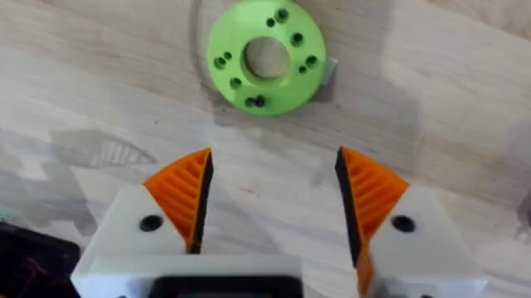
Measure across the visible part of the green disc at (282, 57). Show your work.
Real span ≈ 8.7 cm
Opposite edges: (207, 57), (325, 57)
Span in the image = 325 − 207 = 118 px
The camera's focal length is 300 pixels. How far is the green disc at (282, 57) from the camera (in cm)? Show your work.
Distance from the camera = focal length × real span / span in the image = 300 × 8.7 / 118 = 22.1 cm
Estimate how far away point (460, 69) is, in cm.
23.7
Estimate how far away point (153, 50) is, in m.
0.249
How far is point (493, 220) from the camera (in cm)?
30.9
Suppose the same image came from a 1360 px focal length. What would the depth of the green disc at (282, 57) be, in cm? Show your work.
Distance from the camera = focal length × real span / span in the image = 1360 × 8.7 / 118 = 100.3 cm
